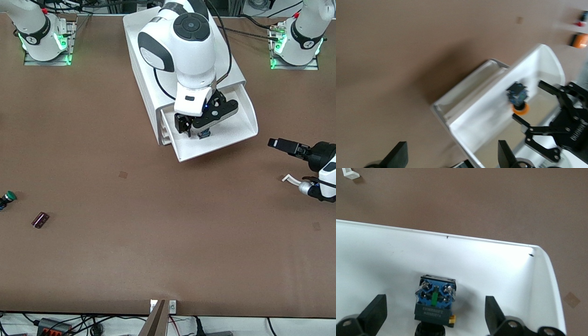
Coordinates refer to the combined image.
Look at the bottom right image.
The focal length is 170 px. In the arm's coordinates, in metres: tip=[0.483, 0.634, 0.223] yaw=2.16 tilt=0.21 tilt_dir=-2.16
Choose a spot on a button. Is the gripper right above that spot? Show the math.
Button: at (435, 300)
Spot straight below the gripper: (438, 297)
Offset right in the picture ~ -0.002 m
Offset up in the picture ~ -0.002 m
Picture right, in the arm's axes = (cos(yaw), sin(yaw)) = (cos(2.16), sin(2.16)) = (-0.556, 0.831)
Picture up, in the arm's axes = (-sin(yaw), cos(yaw)) = (-0.831, -0.556)
Move = offset right * picture right + offset up * picture up = -0.002 * (-0.556, 0.831) + (-0.002) * (-0.831, -0.556) = (0.003, -0.001) m
Target = tip + move = (0.483, 0.634) + (0.003, -0.001) = (0.486, 0.633) m
Length of the move = sqrt(0.003**2 + (-0.001)**2) = 0.003 m
Lined up (within 0.02 m)? 0.003 < 0.02, so yes
